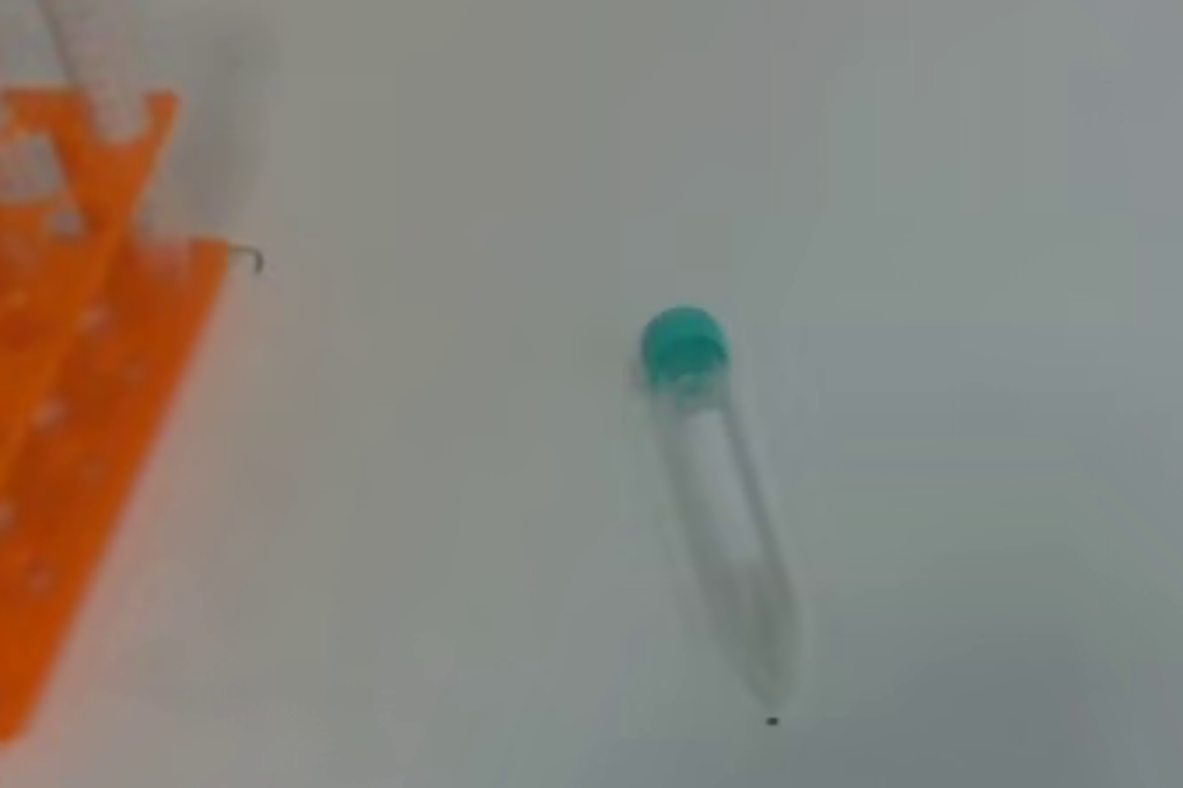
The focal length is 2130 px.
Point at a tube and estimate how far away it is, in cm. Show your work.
Location: (722, 516)
Edges: (681, 525), (769, 502)
Size in the image = sqrt((769 - 681)^2 + (525 - 502)^2) = 91 px
True size ≈ 2.2 cm
Depth = focal length * true size / size in the image = 2130 * 2.2 / 91 = 51.5 cm
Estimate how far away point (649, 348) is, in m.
0.541
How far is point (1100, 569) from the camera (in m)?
0.495
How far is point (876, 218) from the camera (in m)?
0.584
